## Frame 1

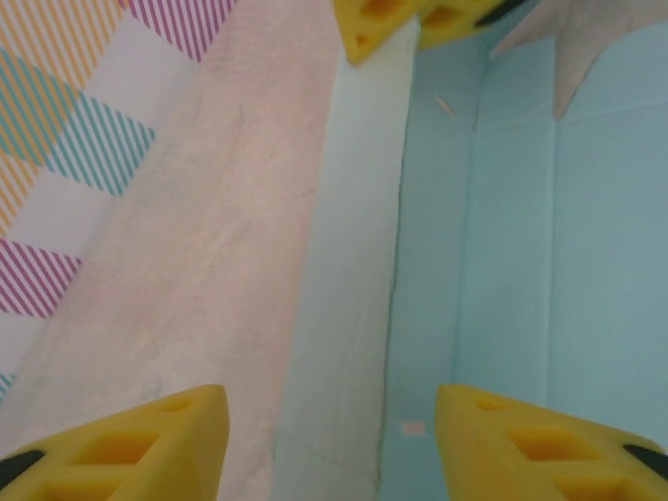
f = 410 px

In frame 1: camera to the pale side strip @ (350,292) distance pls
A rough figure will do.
0.11 m

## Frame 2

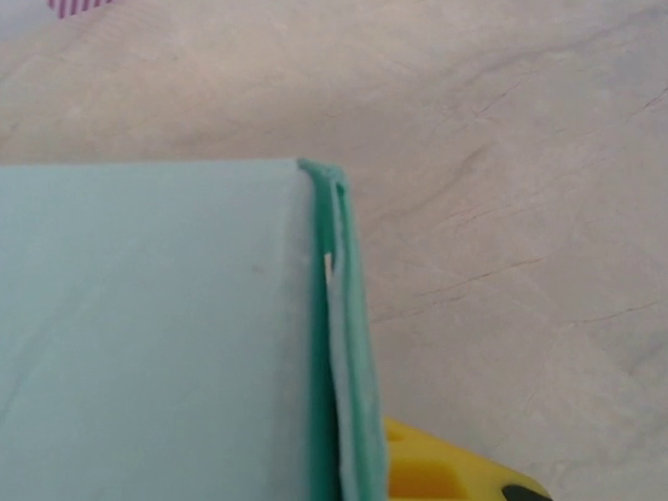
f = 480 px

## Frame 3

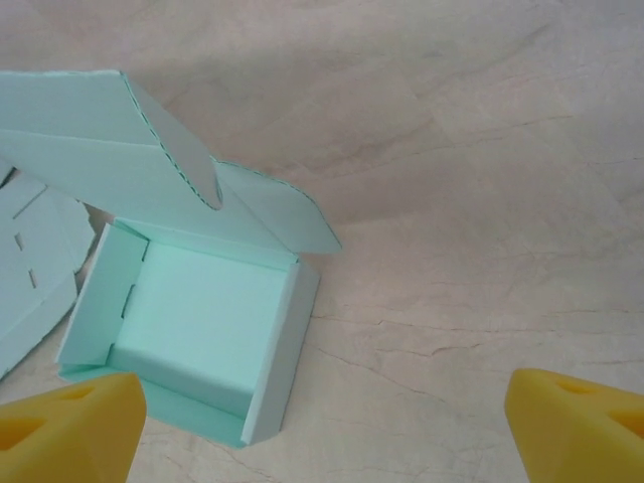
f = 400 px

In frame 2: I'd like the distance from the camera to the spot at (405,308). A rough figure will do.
0.23 m

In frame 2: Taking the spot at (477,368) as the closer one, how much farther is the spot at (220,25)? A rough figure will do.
0.15 m

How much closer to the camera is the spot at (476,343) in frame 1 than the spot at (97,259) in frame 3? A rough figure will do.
0.08 m

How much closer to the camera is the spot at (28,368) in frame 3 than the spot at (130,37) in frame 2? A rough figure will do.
0.07 m

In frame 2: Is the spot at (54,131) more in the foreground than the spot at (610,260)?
no

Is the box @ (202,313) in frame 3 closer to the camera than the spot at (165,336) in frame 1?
yes

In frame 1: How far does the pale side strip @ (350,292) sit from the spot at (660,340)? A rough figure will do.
0.12 m

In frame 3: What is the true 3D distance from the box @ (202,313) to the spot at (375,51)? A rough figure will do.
0.23 m

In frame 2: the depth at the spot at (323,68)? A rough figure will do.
0.31 m

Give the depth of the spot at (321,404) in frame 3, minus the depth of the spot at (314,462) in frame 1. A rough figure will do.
0.14 m

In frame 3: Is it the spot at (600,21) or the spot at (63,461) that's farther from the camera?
the spot at (600,21)

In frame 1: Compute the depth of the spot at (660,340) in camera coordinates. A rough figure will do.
0.15 m

